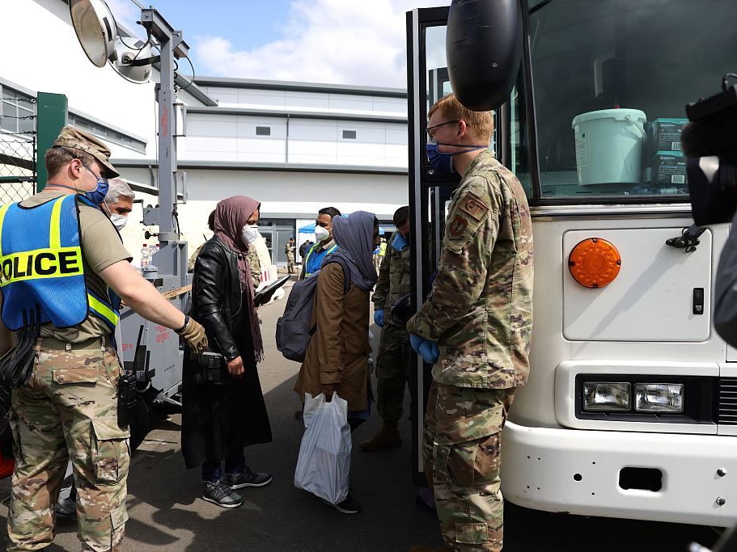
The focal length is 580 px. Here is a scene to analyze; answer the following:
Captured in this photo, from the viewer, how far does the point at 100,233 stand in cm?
234

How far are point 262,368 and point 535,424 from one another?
5.60 metres

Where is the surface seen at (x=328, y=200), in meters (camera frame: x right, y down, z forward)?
(-1.99, -3.77, 28.87)

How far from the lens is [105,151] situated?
273 centimetres

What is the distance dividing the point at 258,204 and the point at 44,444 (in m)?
1.86

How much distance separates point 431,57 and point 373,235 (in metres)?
1.25

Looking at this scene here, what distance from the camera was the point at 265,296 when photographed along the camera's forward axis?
4120mm

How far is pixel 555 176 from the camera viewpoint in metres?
2.52

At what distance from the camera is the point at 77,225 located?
2337 millimetres

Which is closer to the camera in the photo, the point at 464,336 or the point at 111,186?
the point at 464,336

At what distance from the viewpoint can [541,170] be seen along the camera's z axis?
2541 millimetres

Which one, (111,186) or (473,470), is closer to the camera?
(473,470)

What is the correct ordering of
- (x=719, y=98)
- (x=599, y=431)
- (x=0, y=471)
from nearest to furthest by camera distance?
1. (x=719, y=98)
2. (x=599, y=431)
3. (x=0, y=471)

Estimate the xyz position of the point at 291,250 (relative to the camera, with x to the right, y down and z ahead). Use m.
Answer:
(-3.41, -1.15, 25.54)

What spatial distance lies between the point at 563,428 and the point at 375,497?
1720mm

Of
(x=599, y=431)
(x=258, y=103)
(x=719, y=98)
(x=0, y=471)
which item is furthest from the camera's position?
(x=258, y=103)

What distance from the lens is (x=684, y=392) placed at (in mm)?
2309

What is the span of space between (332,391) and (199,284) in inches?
39.6

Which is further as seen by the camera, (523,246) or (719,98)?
(523,246)

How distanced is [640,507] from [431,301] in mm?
1137

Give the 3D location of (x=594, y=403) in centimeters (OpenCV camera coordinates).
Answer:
(93, 53, 237)

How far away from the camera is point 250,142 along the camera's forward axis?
32611 mm

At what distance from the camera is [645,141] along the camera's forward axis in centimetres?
248
